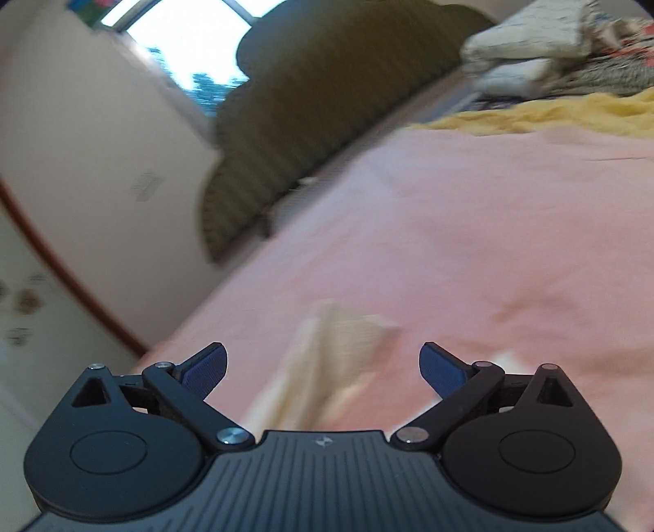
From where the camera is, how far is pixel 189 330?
668mm

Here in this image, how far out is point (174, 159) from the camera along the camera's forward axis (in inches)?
49.64

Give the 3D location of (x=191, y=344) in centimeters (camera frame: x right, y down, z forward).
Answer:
(-27.3, 13.4, 56.1)

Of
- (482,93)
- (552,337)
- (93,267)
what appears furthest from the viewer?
(93,267)

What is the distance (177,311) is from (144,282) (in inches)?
9.94

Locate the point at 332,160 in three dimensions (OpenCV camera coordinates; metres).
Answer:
(0.023, -0.517, 1.269)

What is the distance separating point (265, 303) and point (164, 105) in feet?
4.394

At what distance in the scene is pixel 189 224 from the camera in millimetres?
1386

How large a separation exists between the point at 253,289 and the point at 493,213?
0.405 m

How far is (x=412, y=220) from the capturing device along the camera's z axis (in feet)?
1.025

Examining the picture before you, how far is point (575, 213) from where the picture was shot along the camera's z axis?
158mm

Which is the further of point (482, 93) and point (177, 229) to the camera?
point (177, 229)

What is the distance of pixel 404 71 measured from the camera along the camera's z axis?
121.3 centimetres

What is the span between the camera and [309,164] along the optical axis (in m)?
1.322

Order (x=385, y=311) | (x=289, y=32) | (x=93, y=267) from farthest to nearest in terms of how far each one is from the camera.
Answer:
(x=93, y=267) > (x=289, y=32) > (x=385, y=311)

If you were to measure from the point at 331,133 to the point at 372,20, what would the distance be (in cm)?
66.7

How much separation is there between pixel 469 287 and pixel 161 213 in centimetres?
151.7

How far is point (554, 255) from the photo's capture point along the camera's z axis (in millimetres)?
154

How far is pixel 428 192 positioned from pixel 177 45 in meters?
1.575

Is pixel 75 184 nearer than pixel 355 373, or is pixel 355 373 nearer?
pixel 355 373

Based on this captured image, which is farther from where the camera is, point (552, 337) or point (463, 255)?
point (463, 255)

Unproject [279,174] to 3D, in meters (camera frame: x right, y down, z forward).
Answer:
(-0.217, -0.472, 1.316)

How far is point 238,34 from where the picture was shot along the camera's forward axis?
1.105 metres
